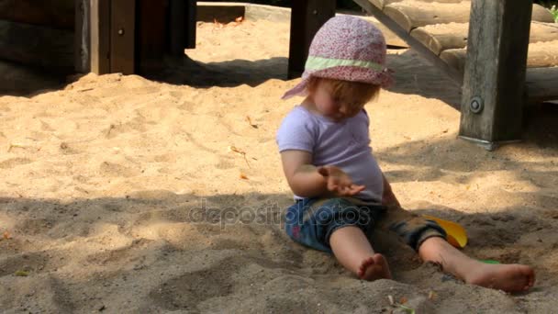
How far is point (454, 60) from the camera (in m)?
4.875
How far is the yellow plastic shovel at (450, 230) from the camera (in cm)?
310.7
